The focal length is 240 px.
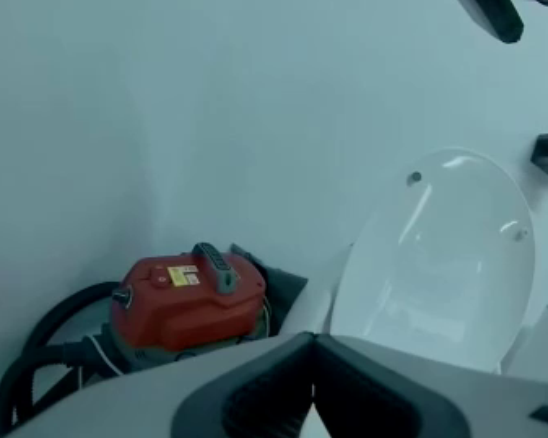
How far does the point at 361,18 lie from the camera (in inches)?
21.89

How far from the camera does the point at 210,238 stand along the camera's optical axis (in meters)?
0.79

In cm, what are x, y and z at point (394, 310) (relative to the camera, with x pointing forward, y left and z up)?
(34.1, -18.4, -14.5)

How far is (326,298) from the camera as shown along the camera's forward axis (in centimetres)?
34.4

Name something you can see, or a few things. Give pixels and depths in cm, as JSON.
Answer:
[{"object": "red vacuum", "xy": [194, 297], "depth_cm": 41.7}]

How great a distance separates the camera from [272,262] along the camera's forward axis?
2.502 feet

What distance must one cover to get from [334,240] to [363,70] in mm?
498

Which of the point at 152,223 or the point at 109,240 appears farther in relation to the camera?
the point at 152,223

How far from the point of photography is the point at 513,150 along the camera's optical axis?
53.5 cm

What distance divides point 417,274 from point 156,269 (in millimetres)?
454

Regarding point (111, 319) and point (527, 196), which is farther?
point (527, 196)

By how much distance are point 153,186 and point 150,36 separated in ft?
1.27

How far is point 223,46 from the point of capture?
65.2 cm

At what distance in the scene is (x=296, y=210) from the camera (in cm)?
71.3

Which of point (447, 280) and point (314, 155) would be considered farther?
point (314, 155)

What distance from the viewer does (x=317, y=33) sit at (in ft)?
1.94

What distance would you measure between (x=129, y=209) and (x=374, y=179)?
0.67 m

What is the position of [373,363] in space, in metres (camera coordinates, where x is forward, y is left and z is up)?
(0.070, -0.031, -0.048)
